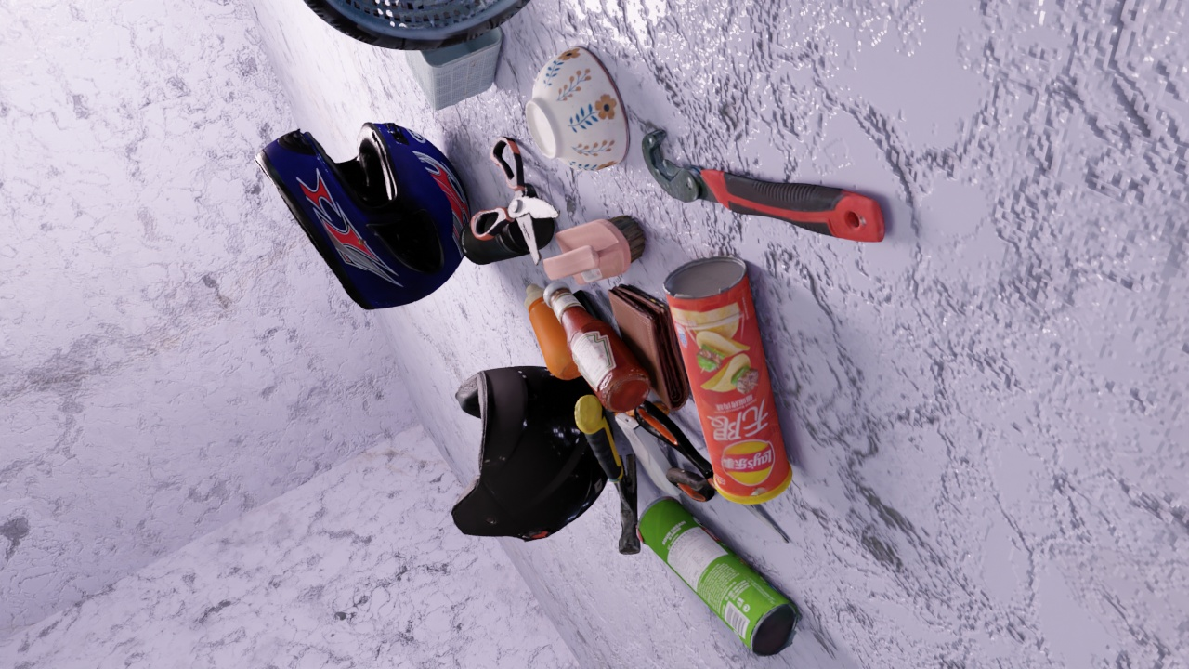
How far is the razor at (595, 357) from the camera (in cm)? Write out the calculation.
Opposite edges: (577, 291), (613, 410)
Actual span parallel to the image plane ~ 15.1 cm
Span in the image = sqrt((613 - 577)**2 + (410 - 291)**2) = 124 px
Focal length ~ 850 px
Distance from the camera = focal length * actual span / span in the image = 850 * 15.1 / 124 = 103.5 cm
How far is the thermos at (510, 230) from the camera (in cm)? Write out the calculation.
Opposite edges: (475, 263), (555, 217)
Actual span parallel to the image plane ~ 12.3 cm
Span in the image = sqrt((555 - 475)**2 + (263 - 217)**2) = 92 px
Distance from the camera = focal length * actual span / span in the image = 850 * 12.3 / 92 = 113.6 cm
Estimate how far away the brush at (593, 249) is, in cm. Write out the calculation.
Opposite edges: (543, 265), (645, 237)
Actual span parallel to the image plane ~ 10.9 cm
Span in the image = sqrt((645 - 543)**2 + (265 - 237)**2) = 106 px
Distance from the camera = focal length * actual span / span in the image = 850 * 10.9 / 106 = 87.4 cm
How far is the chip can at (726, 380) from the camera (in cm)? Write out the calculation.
Opposite edges: (701, 258), (755, 504)
Actual span parallel to the image plane ~ 21.7 cm
Span in the image = sqrt((755 - 701)**2 + (504 - 258)**2) = 252 px
Distance from the camera = focal length * actual span / span in the image = 850 * 21.7 / 252 = 73.2 cm
